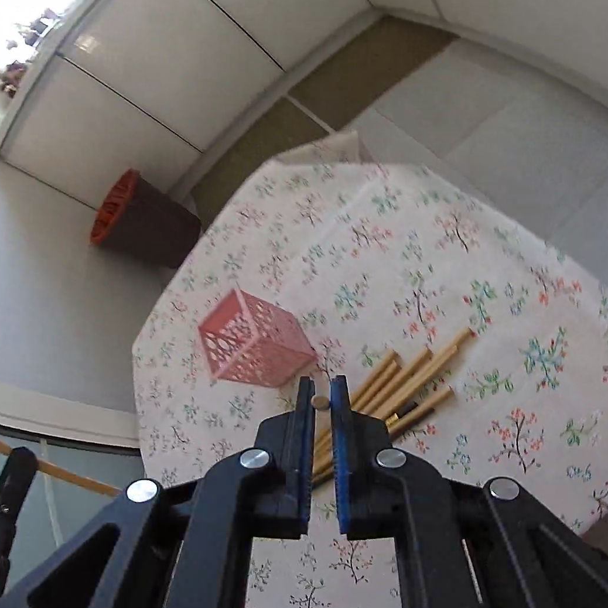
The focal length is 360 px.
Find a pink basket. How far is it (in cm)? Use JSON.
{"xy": [252, 342], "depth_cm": 32.9}
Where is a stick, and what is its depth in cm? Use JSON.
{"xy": [44, 467], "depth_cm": 15.2}
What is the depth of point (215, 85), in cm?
98.6
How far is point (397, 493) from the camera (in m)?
0.07
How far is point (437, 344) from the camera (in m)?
0.33
